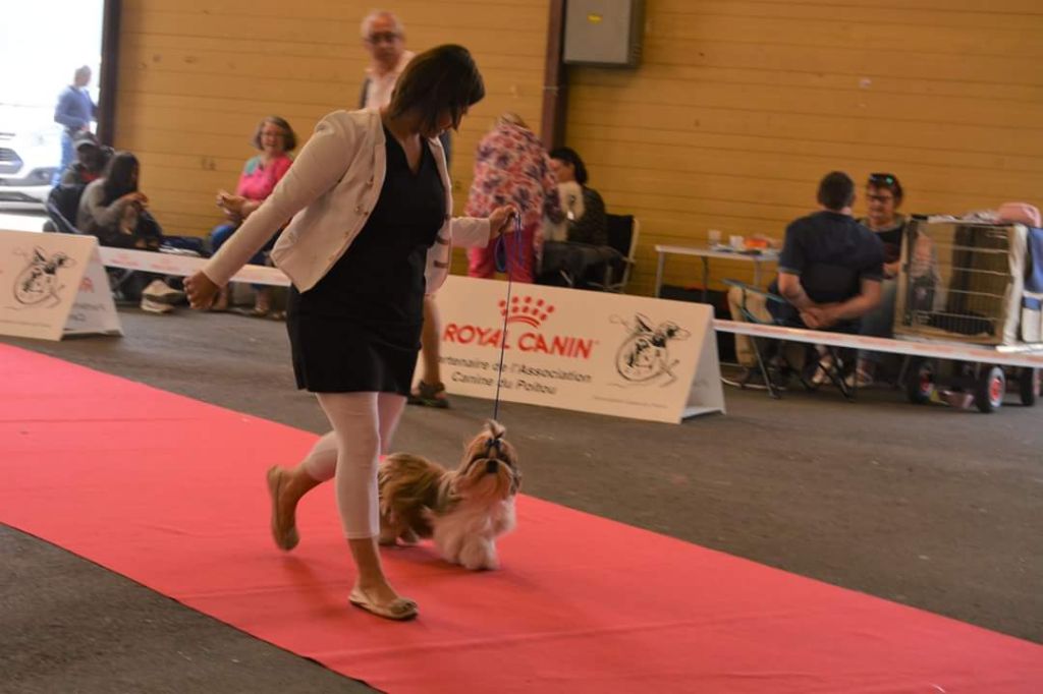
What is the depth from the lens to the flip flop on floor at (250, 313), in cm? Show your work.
Edges: (228, 310), (270, 314)
Actual size parallel to the image plane ≈ 32.2 cm
Size in pixels = sqrt((270 - 228)^2 + (314 - 310)^2) = 42 px
Focal length ≈ 1370 px
Distance from the camera = focal length * actual size / size in pixels = 1370 * 32.2 / 42 = 1050.3 cm
